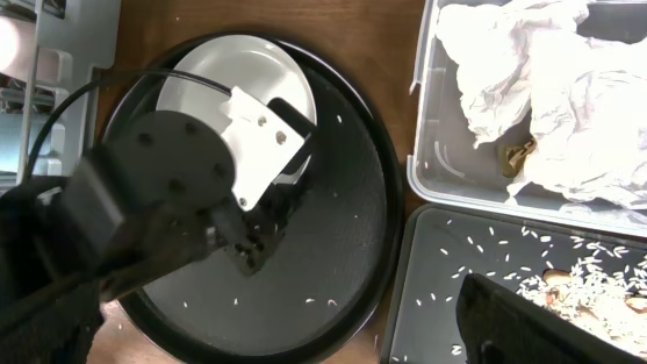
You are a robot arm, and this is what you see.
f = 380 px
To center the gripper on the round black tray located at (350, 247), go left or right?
right
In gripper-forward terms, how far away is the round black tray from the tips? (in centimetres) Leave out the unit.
22.7
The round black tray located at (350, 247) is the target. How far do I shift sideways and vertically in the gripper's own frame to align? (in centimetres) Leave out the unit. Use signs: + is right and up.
7.2, -16.6
